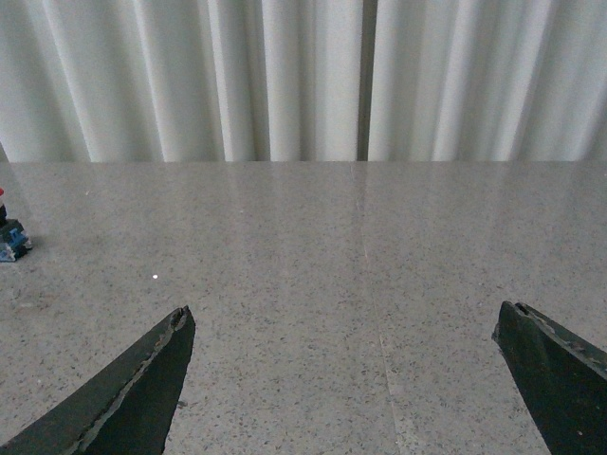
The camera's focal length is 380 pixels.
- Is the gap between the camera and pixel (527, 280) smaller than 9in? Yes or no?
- No
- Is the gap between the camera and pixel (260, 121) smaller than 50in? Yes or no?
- Yes
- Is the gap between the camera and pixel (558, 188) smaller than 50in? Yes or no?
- Yes
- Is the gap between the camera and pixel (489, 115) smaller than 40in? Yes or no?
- Yes
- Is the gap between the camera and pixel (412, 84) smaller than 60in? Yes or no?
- Yes
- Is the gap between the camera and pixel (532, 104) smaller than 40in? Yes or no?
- Yes
